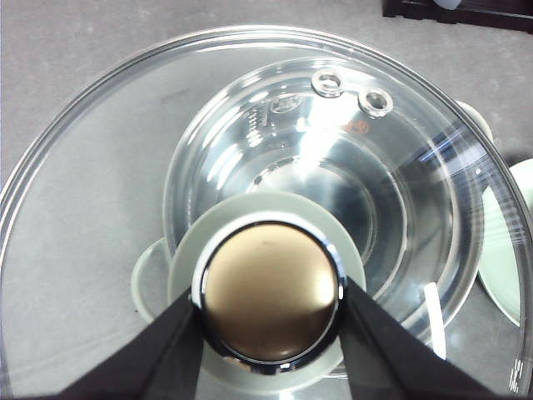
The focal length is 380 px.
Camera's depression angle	79°
